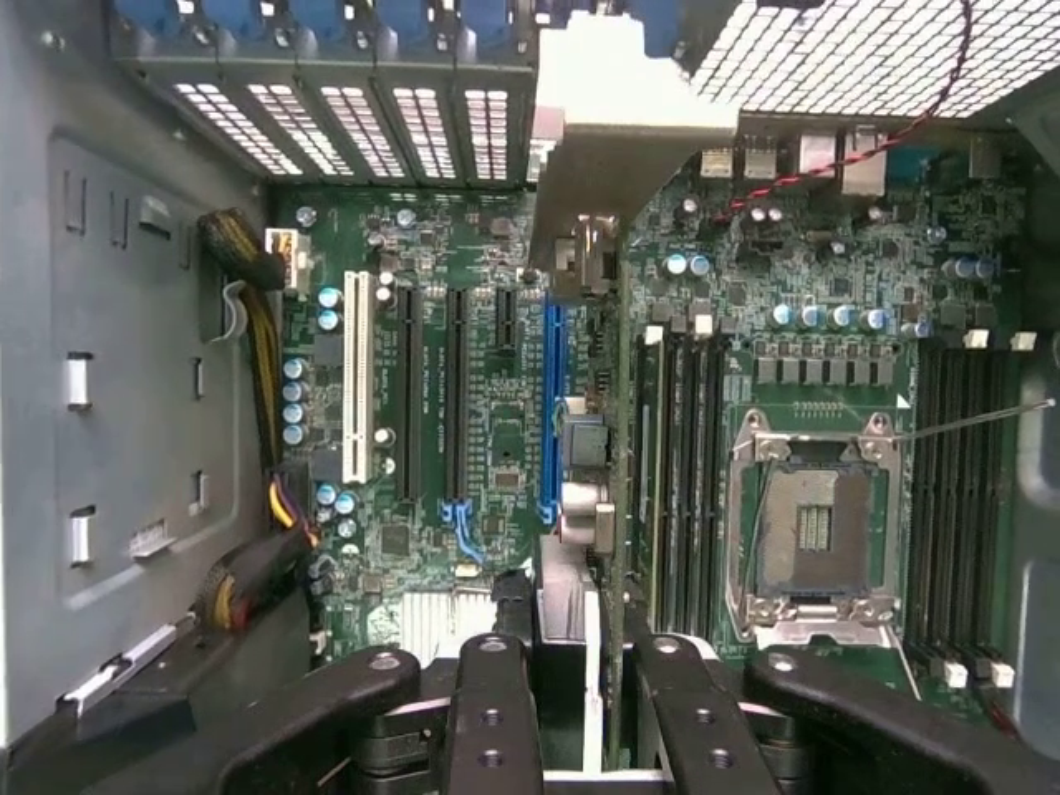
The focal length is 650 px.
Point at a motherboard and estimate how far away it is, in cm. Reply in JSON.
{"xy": [815, 323], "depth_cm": 27.6}
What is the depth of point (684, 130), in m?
0.086
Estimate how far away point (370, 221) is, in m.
0.275
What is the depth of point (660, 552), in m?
0.282
